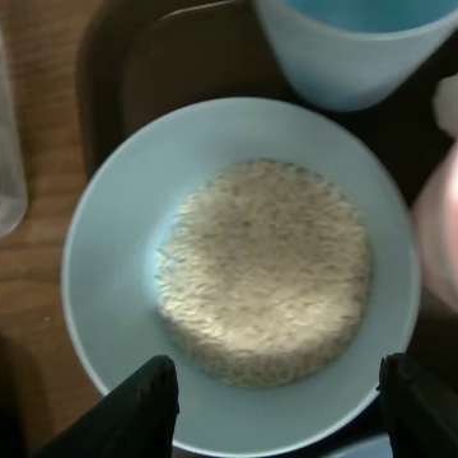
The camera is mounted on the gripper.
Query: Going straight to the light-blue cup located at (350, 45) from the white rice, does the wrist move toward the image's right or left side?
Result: right
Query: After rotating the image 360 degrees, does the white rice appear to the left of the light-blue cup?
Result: yes
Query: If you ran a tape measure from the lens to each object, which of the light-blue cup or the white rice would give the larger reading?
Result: the white rice
